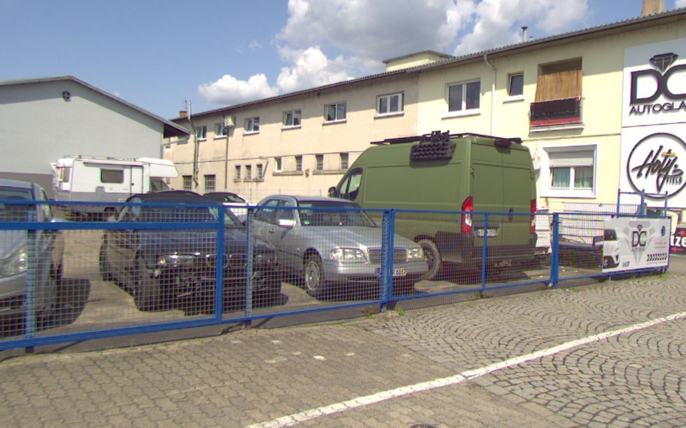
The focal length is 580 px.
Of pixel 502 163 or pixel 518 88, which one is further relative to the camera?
pixel 518 88

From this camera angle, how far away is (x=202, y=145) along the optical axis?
43.3m

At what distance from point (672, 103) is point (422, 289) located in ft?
42.7

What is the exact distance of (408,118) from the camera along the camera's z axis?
87.5 ft

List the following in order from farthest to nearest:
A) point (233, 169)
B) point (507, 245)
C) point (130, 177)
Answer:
point (233, 169) > point (130, 177) > point (507, 245)

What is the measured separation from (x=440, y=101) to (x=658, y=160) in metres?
9.66

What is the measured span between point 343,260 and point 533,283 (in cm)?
421

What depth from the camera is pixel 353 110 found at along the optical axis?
1172 inches

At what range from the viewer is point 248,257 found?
22.5 feet

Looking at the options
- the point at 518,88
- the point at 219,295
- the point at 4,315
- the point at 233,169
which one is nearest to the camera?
the point at 4,315

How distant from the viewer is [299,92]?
3228 centimetres

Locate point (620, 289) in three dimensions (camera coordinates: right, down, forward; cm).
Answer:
(476, 126, 983)

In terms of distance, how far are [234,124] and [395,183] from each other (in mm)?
30096

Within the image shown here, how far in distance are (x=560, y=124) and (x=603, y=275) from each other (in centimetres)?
1007

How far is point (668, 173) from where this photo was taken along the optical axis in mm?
17721

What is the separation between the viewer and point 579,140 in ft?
65.8

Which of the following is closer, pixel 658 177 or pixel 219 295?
pixel 219 295

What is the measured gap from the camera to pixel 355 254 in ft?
26.6

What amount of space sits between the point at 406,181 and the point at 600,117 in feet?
38.7

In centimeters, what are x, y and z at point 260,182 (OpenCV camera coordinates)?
(-519, -193, 3687)

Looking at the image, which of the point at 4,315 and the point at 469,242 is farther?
the point at 469,242

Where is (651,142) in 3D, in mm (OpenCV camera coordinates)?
(9807, -2198, 18123)

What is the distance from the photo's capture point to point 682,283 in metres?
10.9
